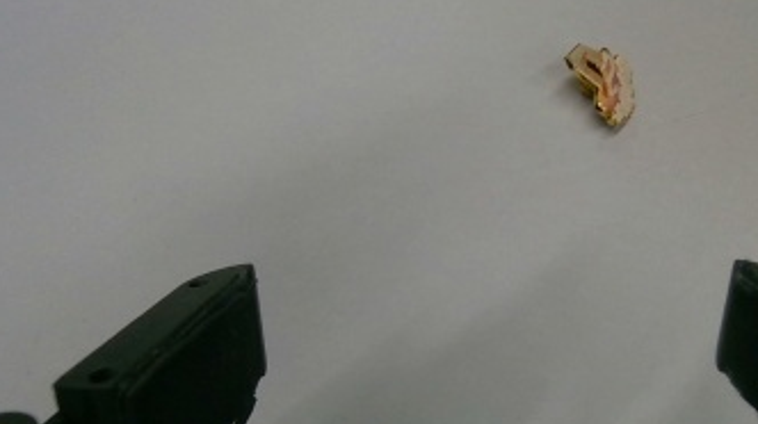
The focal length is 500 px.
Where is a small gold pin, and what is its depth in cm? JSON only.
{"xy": [601, 69], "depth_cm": 18.4}
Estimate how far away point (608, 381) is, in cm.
13.5
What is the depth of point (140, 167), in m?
0.167
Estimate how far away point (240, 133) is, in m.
0.175
